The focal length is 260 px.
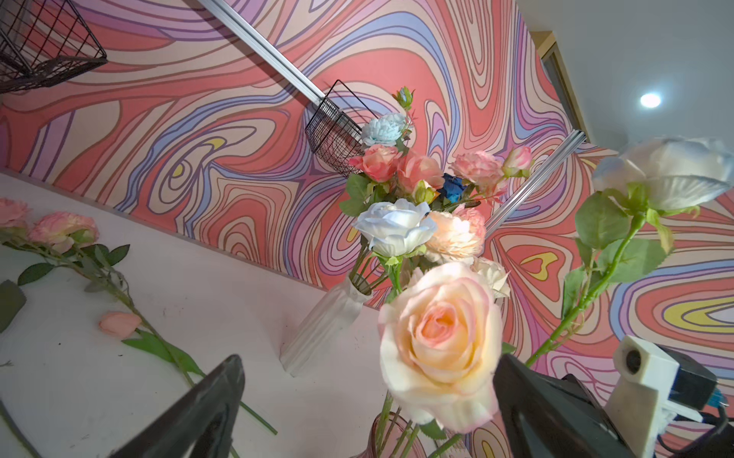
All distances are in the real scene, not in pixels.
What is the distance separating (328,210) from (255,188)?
8.26 inches

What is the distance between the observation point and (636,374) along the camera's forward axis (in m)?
0.215

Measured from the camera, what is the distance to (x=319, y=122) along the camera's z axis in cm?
63.0

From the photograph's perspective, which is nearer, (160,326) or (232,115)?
(160,326)

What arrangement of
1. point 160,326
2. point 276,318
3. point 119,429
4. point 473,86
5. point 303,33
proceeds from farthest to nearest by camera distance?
1. point 473,86
2. point 276,318
3. point 303,33
4. point 160,326
5. point 119,429

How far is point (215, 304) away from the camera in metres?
0.552

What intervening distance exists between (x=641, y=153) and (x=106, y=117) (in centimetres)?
81.2

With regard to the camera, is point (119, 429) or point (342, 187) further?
point (342, 187)

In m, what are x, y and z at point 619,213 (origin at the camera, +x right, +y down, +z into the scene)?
(0.230, -0.009, 0.236)

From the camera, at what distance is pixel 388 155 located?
1.337 ft

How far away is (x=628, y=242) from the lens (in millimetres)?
230

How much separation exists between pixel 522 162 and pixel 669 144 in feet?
0.352

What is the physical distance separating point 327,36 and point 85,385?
2.249 feet

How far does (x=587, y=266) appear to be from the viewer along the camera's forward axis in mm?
243

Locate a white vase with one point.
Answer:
[325, 321]

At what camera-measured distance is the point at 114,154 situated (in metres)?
0.532

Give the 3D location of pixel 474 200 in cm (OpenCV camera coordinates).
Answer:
(14.2, -3.1, 34.5)

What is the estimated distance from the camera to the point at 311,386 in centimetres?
56.3
